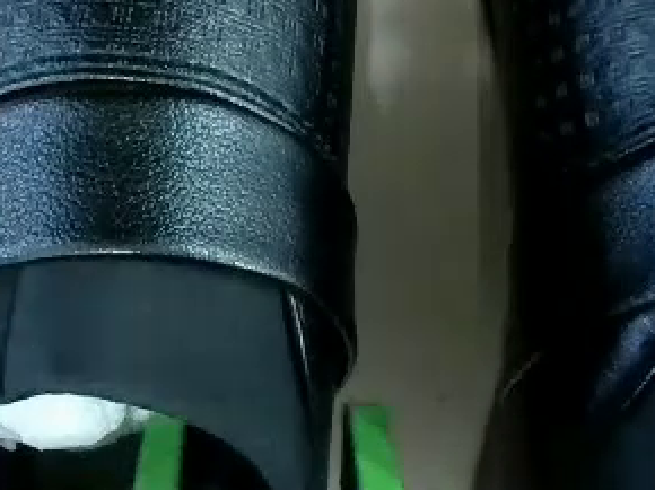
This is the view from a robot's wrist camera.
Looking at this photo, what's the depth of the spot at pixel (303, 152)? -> 112 millimetres
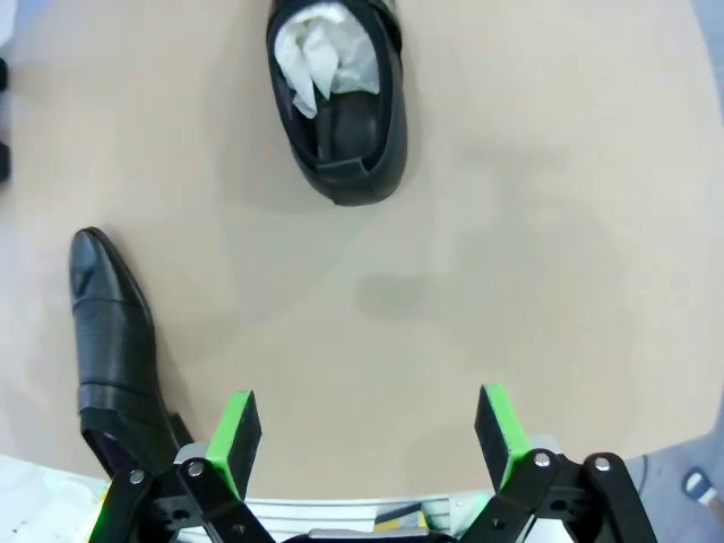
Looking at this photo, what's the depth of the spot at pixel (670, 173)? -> 268 millimetres
